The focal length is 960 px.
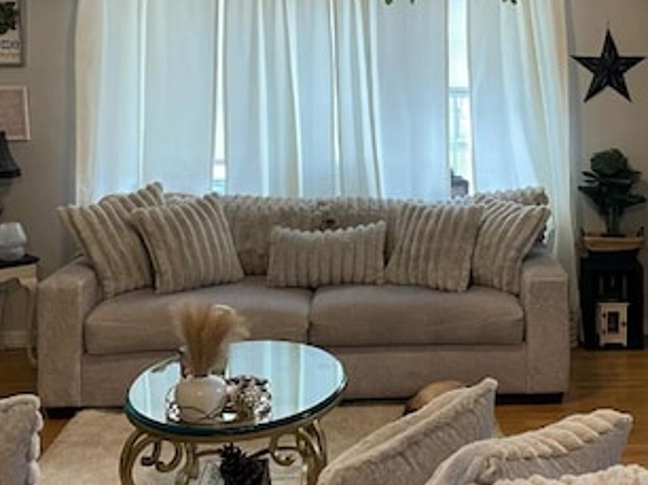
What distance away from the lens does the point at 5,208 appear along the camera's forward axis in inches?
214

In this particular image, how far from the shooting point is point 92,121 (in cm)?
523

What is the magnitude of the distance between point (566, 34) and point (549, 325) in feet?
5.69

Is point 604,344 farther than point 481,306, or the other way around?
point 604,344

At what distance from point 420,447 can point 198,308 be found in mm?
1356

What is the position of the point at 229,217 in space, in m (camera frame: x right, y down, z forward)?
(-0.46, -0.13, 4.92)

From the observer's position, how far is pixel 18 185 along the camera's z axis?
5.41m

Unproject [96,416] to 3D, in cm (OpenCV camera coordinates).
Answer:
(-95, 72, 437)

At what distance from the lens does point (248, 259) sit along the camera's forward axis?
4.86 metres

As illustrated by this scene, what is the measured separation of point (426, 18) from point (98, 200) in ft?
6.53

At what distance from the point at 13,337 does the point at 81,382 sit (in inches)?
50.6

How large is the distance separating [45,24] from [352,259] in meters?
2.15

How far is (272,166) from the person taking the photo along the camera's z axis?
525cm

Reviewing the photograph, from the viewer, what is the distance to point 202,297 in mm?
4470

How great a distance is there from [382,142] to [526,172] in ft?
2.64

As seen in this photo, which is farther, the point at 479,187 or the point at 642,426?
the point at 479,187

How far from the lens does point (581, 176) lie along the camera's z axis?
5.20m

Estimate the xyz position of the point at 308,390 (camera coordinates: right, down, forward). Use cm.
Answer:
(-4, 47, 317)

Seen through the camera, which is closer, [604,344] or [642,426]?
[642,426]

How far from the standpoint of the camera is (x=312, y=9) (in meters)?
5.12

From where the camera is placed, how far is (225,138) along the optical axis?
5257 millimetres
